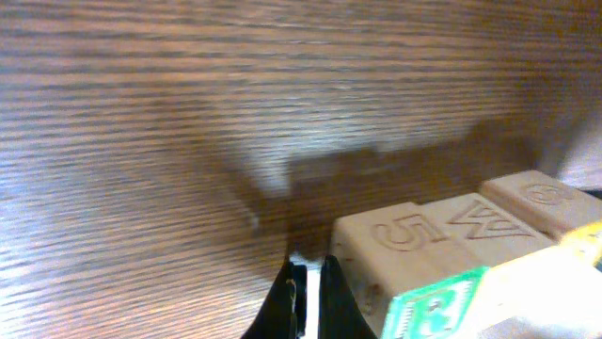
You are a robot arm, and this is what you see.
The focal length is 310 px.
**Question:** Point (x=148, y=278) and point (x=448, y=147): distance in meters? Return JSON.
**Answer:** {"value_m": 0.097}

**Question:** Which is further off, point (x=238, y=299) or point (x=93, y=175)? Return JSON.
**Answer:** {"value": "point (x=238, y=299)"}

**Question:** Depth reading at point (x=321, y=241) in meters? Return JSON.
**Answer:** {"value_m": 0.097}

**Question:** which one is more distant point (x=183, y=142) or point (x=448, y=147)
Return JSON.
**Answer:** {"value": "point (x=448, y=147)"}

**Question:** Tell me how far it is between point (x=93, y=175) and point (x=183, y=142). I need it in meters. Return JSON.
**Answer:** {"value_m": 0.019}

**Question:** Point (x=148, y=278) closer than 0.04 meters to the lens? Return JSON.
**Answer:** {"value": false}

